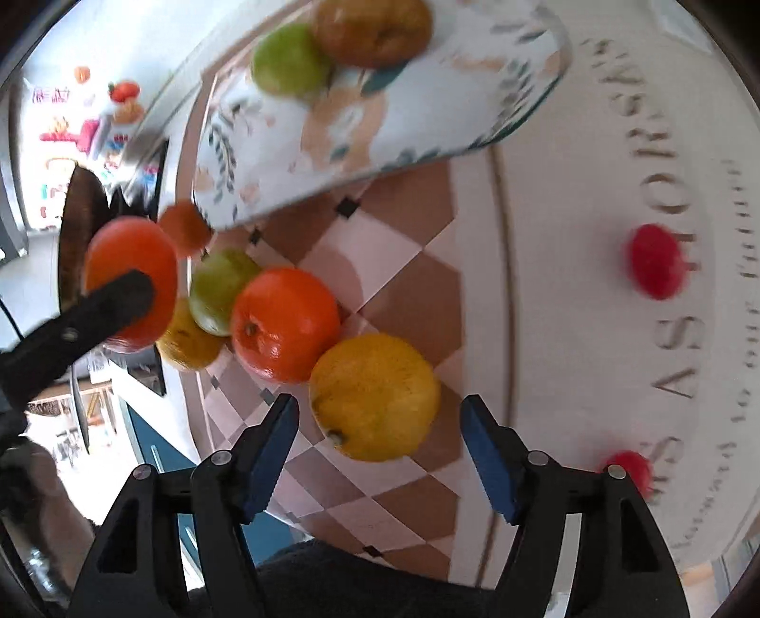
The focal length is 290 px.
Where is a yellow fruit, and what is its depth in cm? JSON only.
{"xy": [373, 389], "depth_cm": 10.9}
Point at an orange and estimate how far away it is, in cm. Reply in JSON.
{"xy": [286, 323], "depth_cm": 13.1}
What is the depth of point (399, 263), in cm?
14.5
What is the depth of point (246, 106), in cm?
18.3
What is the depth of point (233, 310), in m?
0.144
